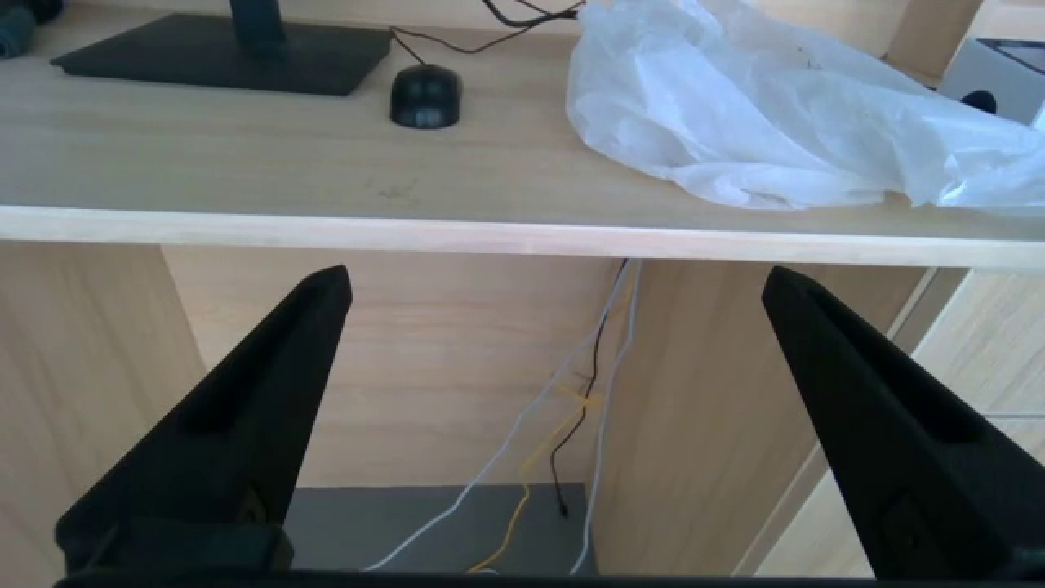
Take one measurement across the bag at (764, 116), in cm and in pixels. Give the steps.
Physical span ≈ 25.9 cm
Endpoints: (579, 43), (996, 208)
Span in the image = √((996 - 579)² + (208 - 43)²) = 448 px
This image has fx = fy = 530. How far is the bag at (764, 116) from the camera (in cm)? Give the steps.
Distance = focal length × physical span / span in the image = 530 × 25.9 / 448 = 30.6 cm
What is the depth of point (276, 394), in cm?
9.3
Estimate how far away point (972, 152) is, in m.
0.23
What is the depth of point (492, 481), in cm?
120.3
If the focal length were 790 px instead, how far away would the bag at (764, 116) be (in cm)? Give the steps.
Distance = focal length × physical span / span in the image = 790 × 25.9 / 448 = 45.7 cm
